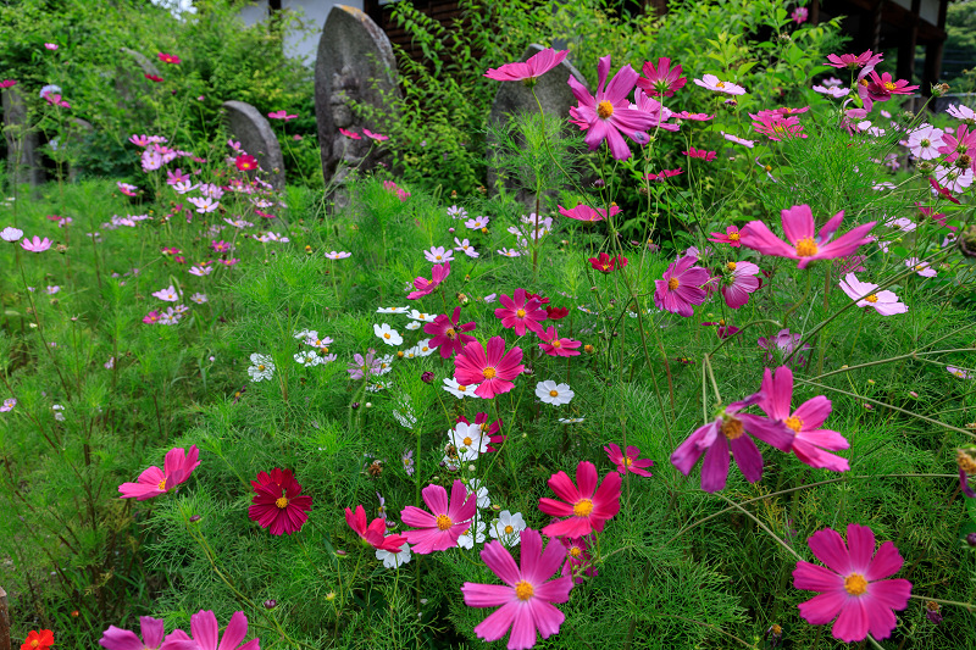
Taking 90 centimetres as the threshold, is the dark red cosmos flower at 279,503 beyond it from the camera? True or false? false
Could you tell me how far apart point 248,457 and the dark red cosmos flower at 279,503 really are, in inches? ~10.5 inches
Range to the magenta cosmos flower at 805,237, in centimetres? ~51.6 centimetres
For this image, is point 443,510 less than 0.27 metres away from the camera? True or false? false
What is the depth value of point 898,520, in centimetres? ~82.2 centimetres
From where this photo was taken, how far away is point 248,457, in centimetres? ~93.2 centimetres
